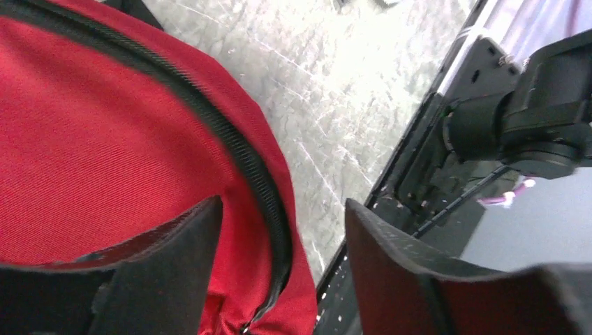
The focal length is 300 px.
Query: Find out if the spot at (388, 74) is farther than 64 cm from the camera
Result: No.
Query: The spot at (138, 283) or the spot at (119, 143): which one is nearer the camera? Reply in plain English.
Result: The spot at (138, 283) is in front.
Query: Looking at this photo, what's the depth of the spot at (137, 176)? Reply in plain English.
Result: Estimated at 19.2 cm.
Query: How much distance separates the camera from the spot at (452, 128)? Reply in plain English.
Result: About 29.2 cm.
Query: Which of these is closer to the viewer: the spot at (465, 38) or the spot at (79, 155)? Reply in plain English.
Result: The spot at (79, 155) is in front.
Query: What is the direct line distance between the spot at (452, 128) and the spot at (79, 155)? Reply in plain English.
Result: About 30.7 cm.
